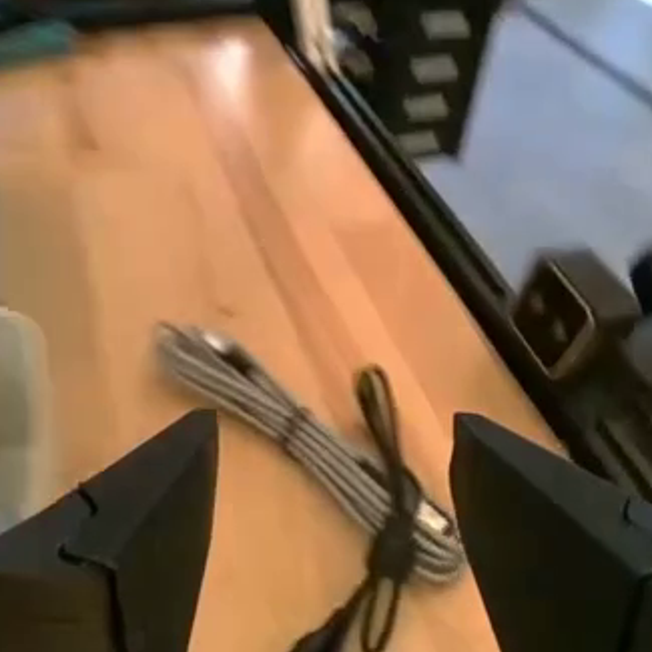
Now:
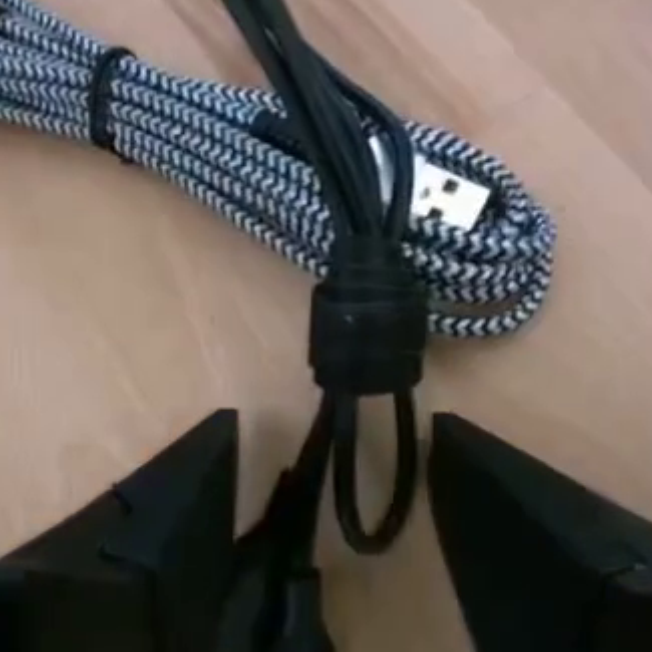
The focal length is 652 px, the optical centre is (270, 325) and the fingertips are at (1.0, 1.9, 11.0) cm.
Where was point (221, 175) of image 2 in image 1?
[338, 476]
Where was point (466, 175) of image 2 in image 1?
[439, 513]
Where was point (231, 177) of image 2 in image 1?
[343, 479]
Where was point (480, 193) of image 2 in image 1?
[444, 521]
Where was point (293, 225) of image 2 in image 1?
[364, 507]
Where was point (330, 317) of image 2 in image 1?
[380, 544]
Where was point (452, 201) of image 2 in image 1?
[432, 520]
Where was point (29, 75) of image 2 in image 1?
[262, 403]
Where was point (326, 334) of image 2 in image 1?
[377, 549]
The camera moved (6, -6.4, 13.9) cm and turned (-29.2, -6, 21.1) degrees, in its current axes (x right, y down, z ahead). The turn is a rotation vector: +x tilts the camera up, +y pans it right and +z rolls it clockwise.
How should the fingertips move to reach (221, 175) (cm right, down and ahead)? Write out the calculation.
Match in image 1: (338, 476)
Lens distortion: small
Without the rotation = (338, 476) rotated by (29.2, 6, -21.1) degrees = (399, 93)
Disparity in x = 399 - 221 = 178 px
Pixels from centre = 399 - 270 = 129 px
Depth = (focal length · move right - pixels from centre · move ahead) / disparity = (652 · 6 - 129 · 13.9) / 178 = (3912 - 1793.1) / 178 = 2118.9 / 178 = 11.9 cm
Right of the camera = (x - centre x) · depth / focal length = (221 - 270) · 11.9 / 652 = -0.9 cm
Down from the camera = (y - centre y) · depth / focal length = (175 - 325) · 11.9 / 652 = -2.7 cm
From the fingertips = (right, down, depth) - fingertips = (-0.9, -2.7, 11.9) - (1.0, 1.9, 11.0) = (-1.9, -4.6, 0.9) cm
Between the fingers? no
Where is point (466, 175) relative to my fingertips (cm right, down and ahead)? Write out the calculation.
Match in image 1: (439, 513)
Lens distortion: small
Without the rotation = (439, 513) rotated by (29.2, 6, -21.1) degrees = (513, 90)
Disparity in y = 90 - 175 = -85 px
Pixels from centre = 90 - 325 = -235 px
Depth = (focal length · move down - pixels from centre · move ahead) / disparity = (652 · (-6.4) - (-235) · 13.9) / (-85) = (-4172.8 - (-3266.5)) / (-85) = -906.3 / (-85) = 10.7 cm
Right of the camera = (x - centre x) · depth / focal length = (466 - 270) · 10.7 / 652 = 3.2 cm
Down from the camera = (y - centre y) · depth / focal length = (175 - 325) · 10.7 / 652 = -2.5 cm
From the fingertips = (right, down, depth) - fingertips = (3.2, -2.5, 10.7) - (1.0, 1.9, 11.0) = (2.2, -4.4, -0.3) cm
Between the fingers? no
